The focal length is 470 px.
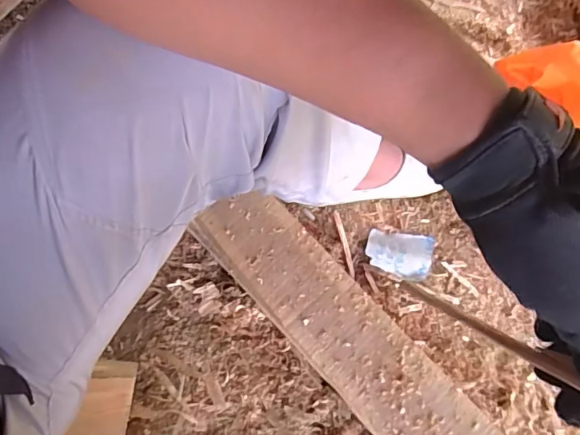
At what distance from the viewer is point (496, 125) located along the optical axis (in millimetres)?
199

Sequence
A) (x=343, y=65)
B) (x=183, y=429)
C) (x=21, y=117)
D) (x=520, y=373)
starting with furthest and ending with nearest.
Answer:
(x=520, y=373), (x=183, y=429), (x=21, y=117), (x=343, y=65)

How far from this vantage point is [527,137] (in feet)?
0.63

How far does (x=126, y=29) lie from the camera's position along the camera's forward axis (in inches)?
9.18

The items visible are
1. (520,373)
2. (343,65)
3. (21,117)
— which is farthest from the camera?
(520,373)

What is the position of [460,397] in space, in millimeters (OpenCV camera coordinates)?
(223, 237, 627)

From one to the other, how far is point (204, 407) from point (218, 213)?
0.27 meters

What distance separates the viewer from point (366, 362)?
627 mm

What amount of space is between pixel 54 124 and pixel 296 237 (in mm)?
437

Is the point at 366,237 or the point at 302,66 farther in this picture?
the point at 366,237

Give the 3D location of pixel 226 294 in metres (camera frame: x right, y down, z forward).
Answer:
(-0.092, 0.111, 0.671)

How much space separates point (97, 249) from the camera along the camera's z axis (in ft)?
1.08

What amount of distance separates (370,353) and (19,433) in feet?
1.37

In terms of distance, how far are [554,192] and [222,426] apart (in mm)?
570

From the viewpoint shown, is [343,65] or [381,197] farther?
[381,197]

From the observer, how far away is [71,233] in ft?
1.02

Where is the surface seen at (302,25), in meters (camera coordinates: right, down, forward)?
(0.005, -0.083, 0.203)

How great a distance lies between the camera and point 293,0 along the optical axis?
0.20 meters

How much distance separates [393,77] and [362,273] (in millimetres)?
558

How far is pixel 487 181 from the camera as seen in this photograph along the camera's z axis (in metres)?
0.20

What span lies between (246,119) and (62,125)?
10.9 cm

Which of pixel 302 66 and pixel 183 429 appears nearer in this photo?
pixel 302 66

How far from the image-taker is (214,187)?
0.36m
